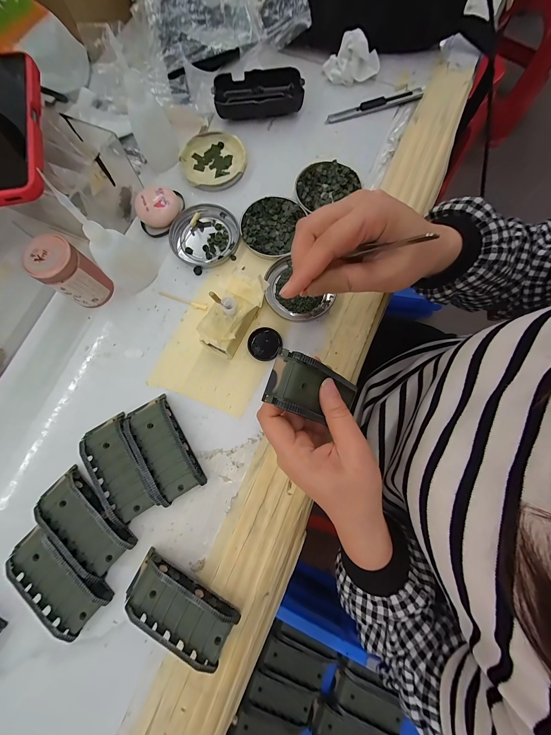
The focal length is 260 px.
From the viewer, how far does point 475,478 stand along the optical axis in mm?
177

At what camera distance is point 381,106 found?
0.34 metres

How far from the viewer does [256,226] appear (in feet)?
0.99

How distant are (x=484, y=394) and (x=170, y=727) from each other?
371 mm

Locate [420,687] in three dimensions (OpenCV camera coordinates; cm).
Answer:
(11.6, 25.6, 20.6)

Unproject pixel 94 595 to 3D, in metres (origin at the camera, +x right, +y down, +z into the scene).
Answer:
(-0.158, 0.198, 0.224)

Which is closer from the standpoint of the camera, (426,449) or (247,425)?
(426,449)

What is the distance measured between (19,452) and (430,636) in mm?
422

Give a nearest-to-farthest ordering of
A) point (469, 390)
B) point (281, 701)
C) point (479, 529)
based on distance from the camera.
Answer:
1. point (479, 529)
2. point (469, 390)
3. point (281, 701)

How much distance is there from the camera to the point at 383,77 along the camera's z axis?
348 millimetres

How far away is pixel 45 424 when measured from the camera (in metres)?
0.27

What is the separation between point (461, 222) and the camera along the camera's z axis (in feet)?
0.74

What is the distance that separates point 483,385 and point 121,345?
1.123 feet

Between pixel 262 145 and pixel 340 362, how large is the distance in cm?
31.2

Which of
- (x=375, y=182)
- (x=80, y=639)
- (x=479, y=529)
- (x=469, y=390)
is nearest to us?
(x=479, y=529)

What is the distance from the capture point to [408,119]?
33.8 centimetres

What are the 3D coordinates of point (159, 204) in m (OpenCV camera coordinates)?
(-0.131, -0.182, 0.290)

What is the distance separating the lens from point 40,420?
0.27 m

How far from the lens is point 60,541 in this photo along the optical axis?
0.23 meters

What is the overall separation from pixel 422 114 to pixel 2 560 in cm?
68.3

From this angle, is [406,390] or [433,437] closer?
[433,437]

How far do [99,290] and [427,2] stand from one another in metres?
0.54

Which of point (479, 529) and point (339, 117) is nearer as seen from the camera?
point (479, 529)
